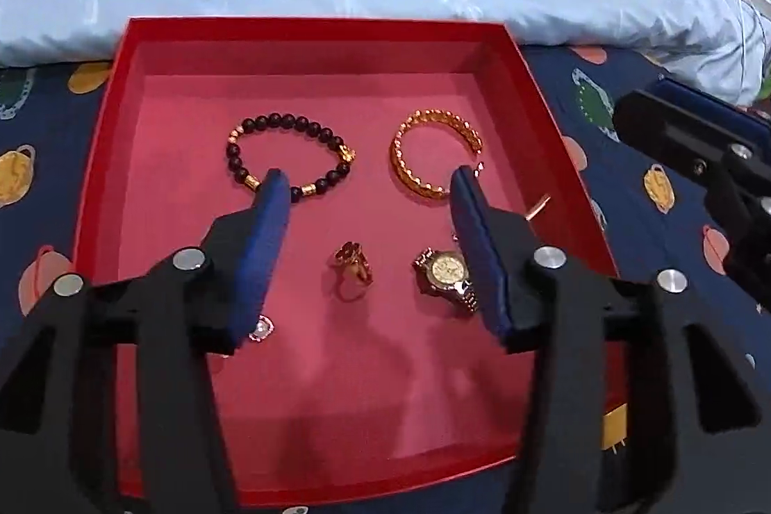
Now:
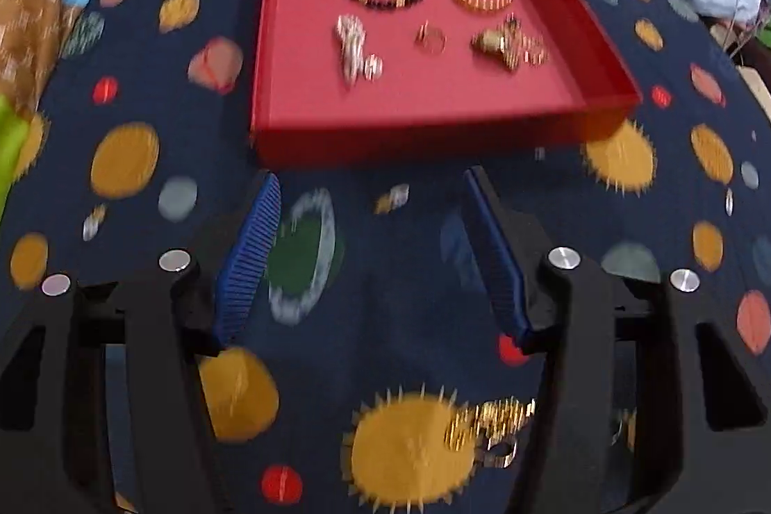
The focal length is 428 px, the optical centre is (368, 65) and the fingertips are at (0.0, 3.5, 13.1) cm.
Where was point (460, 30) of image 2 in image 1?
[399, 238]
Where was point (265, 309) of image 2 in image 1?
out of view
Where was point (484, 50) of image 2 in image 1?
[433, 287]
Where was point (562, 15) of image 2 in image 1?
[546, 185]
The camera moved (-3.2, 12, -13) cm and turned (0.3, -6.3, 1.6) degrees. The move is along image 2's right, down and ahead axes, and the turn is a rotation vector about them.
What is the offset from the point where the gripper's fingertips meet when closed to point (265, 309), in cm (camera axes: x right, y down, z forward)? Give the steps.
Same point in image 1: out of view, so can't triangulate
Depth by eye ≈ 18.6 cm
Right of the camera ≈ -5.2 cm
Down from the camera ≈ 12.3 cm
Offset = (right, down, depth) - fingertips = (-5.2, 12.3, 18.6) - (0.0, 3.5, 13.1) = (-5.2, 8.8, 5.5) cm
Would closing now pinch that exact spot? no
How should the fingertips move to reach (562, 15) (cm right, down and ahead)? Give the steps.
Same point in image 1: (546, 185)
Lens distortion: too large to triangulate
Depth by eye ≈ 33.0 cm
Right of the camera ≈ 16.2 cm
Down from the camera ≈ -4.1 cm
Offset = (right, down, depth) - fingertips = (16.2, -4.1, 33.0) - (0.0, 3.5, 13.1) = (16.2, -7.6, 19.9) cm
Would closing now pinch that exact spot? no
